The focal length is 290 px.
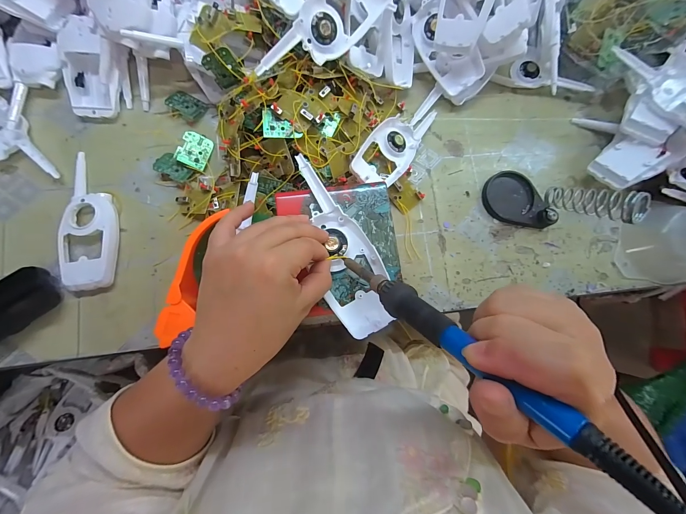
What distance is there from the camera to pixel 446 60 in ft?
1.24

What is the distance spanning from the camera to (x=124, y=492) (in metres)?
0.22

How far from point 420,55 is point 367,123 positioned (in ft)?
0.41

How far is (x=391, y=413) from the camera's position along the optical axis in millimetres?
267

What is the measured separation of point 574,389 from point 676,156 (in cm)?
43.5

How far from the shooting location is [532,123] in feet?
1.34

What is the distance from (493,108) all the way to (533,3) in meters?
0.13

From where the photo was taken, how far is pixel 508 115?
0.41m

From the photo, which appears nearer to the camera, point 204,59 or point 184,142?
point 204,59

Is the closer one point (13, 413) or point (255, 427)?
point (255, 427)

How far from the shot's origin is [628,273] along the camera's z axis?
0.38 m

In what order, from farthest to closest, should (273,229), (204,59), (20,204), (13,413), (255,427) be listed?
(13,413), (20,204), (204,59), (255,427), (273,229)

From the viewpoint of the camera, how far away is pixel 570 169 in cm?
39.9

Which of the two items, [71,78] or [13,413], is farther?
[13,413]

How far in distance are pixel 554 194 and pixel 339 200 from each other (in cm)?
31.9

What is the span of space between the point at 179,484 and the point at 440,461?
0.21m

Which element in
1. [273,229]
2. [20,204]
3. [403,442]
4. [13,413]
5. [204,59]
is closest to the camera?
[273,229]

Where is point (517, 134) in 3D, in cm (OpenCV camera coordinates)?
(24.2, -17.0, 40.2)

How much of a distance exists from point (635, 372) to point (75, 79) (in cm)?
156.1

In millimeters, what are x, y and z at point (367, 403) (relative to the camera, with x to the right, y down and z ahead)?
(24, 143, 284)

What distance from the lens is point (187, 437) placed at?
244 millimetres

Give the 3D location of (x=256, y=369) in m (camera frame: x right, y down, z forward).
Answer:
(-0.059, 0.077, 0.197)

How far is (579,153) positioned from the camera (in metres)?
0.40
